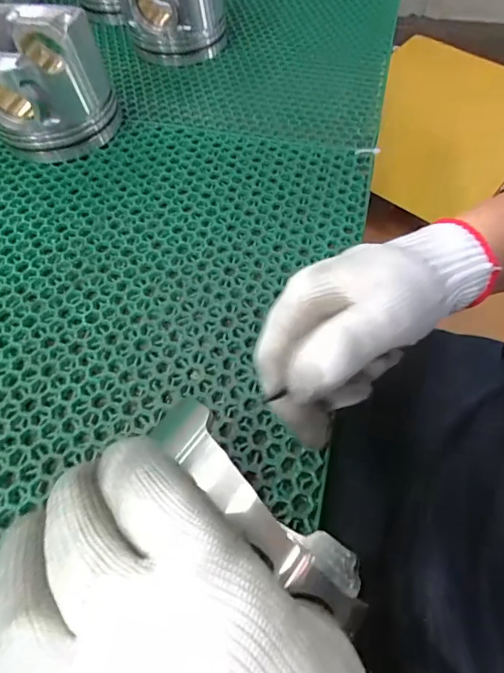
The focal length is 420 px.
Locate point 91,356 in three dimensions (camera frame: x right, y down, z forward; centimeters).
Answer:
(-10.7, 1.1, 29.8)

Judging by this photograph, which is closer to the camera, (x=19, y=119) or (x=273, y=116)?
(x=19, y=119)

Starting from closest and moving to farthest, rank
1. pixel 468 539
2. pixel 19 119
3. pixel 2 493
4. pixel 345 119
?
1. pixel 2 493
2. pixel 468 539
3. pixel 19 119
4. pixel 345 119

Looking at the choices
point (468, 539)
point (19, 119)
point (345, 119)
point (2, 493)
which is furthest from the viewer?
point (345, 119)

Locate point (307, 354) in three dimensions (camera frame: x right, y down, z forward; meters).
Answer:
(0.023, 0.006, 0.172)

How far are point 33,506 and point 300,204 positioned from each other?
27.5 cm

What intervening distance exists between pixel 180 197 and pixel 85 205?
0.080 metres

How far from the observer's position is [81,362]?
0.297 metres

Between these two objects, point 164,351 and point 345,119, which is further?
point 345,119

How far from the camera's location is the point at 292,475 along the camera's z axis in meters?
0.258

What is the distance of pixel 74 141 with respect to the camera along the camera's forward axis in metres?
0.382

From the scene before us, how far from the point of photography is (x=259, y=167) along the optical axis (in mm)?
363

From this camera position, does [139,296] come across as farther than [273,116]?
No

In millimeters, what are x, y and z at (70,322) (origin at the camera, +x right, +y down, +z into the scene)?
(-127, -12, 310)

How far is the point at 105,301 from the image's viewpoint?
31.6cm

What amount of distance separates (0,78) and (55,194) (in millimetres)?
93

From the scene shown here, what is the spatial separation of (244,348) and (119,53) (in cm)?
41.1

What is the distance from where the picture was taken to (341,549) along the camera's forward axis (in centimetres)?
21.9

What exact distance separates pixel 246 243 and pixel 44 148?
0.702 ft

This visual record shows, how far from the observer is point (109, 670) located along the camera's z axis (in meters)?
0.116

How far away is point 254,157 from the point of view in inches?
14.57

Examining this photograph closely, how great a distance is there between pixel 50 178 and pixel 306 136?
0.237 meters

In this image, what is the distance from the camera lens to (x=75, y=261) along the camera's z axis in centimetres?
33.3
